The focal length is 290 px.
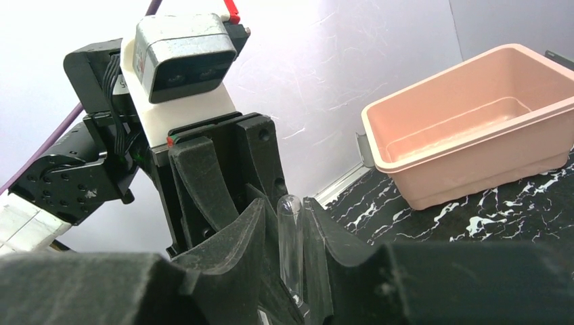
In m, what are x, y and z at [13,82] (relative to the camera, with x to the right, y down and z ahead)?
(-0.450, -0.137, 0.478)

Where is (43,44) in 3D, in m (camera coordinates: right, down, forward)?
(-0.392, -0.194, 0.466)

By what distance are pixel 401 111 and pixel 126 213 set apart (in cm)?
62.5

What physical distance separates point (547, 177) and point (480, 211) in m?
0.11

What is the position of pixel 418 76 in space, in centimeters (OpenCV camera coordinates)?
(33.5, -22.7, 74.7)

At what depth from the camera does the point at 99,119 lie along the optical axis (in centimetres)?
21.7

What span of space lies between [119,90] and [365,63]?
23.37 inches

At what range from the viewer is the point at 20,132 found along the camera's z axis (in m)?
0.51

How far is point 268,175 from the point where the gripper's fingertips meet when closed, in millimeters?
34

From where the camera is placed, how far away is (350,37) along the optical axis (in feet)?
2.11

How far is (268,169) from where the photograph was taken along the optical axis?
18.1 centimetres

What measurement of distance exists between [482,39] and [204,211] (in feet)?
2.58

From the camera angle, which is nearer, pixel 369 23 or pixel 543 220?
pixel 543 220

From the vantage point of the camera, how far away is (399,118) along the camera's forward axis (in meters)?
0.61

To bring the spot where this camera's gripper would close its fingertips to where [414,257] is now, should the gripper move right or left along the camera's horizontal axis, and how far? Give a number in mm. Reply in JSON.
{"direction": "right", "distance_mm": 22}

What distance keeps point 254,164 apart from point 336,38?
1.795ft

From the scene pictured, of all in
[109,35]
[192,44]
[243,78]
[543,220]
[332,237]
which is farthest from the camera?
[243,78]

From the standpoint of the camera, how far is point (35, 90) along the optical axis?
489 mm

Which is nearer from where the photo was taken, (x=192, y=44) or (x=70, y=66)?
(x=192, y=44)

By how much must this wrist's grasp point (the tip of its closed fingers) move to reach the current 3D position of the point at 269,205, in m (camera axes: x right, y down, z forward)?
(-0.003, 0.006, 0.025)

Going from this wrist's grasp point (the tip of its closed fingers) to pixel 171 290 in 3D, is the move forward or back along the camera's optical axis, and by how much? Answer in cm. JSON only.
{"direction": "back", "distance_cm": 10.8}

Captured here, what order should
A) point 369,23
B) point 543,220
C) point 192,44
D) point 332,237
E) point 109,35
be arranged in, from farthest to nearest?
point 369,23 → point 109,35 → point 543,220 → point 192,44 → point 332,237

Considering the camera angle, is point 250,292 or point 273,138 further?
point 273,138

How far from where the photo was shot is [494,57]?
1.729ft

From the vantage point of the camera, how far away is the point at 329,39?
62.9 cm

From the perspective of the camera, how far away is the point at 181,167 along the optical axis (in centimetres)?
15.0

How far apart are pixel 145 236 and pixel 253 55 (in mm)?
472
